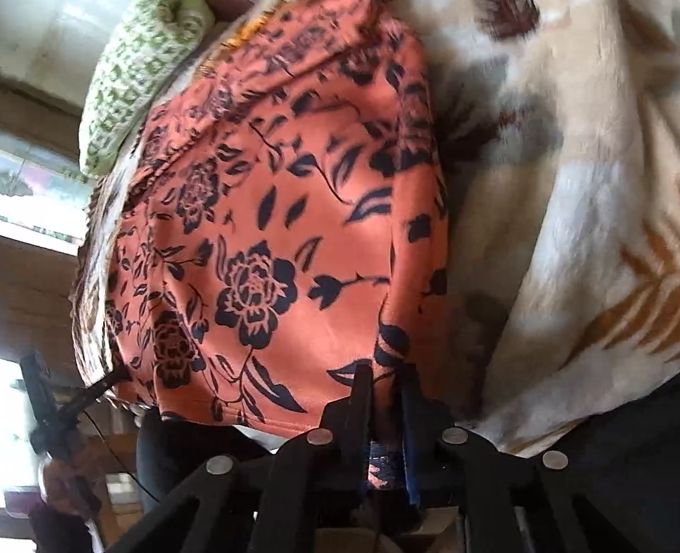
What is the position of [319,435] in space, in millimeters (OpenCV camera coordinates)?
(-6, 41, 77)

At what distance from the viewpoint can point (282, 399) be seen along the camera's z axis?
0.19 meters

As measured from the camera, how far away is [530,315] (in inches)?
4.95

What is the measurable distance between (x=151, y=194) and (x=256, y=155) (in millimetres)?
215

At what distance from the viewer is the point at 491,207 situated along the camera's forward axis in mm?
144

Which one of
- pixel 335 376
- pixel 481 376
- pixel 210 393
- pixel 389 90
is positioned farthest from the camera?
pixel 210 393

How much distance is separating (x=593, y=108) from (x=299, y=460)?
17.3 centimetres

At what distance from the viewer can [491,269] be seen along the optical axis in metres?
0.14

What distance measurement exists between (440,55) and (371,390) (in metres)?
0.23

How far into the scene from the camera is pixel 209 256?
0.26m

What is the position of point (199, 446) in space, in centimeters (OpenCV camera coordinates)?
(-20.4, 23.3, 38.2)

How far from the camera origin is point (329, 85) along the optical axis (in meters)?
0.23

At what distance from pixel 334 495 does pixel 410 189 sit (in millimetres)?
121

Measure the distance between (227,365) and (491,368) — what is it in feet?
0.57

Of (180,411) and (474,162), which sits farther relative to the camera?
(180,411)

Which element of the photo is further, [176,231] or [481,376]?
[176,231]

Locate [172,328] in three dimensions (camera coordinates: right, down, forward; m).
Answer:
(-0.150, 0.044, 0.261)

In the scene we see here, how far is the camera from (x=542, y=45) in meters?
0.14

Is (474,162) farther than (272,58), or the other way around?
(272,58)

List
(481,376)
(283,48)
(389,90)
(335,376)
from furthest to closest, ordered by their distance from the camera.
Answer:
(283,48)
(389,90)
(335,376)
(481,376)

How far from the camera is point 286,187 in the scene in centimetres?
22.2

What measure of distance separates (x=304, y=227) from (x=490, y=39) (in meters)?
0.19

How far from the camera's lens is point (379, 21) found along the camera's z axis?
22.2 centimetres
